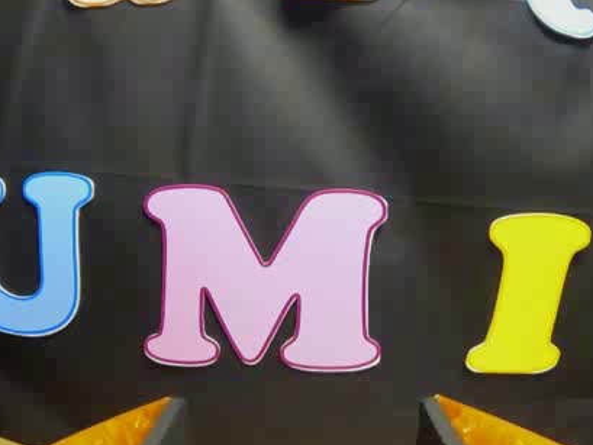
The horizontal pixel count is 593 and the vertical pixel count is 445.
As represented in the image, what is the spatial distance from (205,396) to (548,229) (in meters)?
0.60

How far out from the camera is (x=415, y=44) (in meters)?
0.67

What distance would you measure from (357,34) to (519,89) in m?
0.28

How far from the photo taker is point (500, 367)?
640 millimetres

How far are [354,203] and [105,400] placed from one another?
54.5cm

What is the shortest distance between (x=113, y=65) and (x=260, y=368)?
1.913 feet

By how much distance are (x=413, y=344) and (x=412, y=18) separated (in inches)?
22.91

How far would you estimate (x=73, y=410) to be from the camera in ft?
2.25

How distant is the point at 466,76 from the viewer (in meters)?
0.67

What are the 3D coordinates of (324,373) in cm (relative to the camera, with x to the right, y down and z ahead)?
(4.0, 25.3, 65.4)

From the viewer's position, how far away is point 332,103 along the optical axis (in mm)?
681

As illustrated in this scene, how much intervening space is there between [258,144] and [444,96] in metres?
0.30

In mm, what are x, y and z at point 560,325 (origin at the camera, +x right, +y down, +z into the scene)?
(417, 191, 639)

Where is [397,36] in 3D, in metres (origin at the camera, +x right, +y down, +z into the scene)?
(0.161, -0.332, 0.672)

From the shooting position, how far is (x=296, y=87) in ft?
2.24

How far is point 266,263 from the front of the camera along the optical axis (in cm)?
65.6

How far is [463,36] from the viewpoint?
0.68 metres

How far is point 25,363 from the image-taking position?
0.68 m
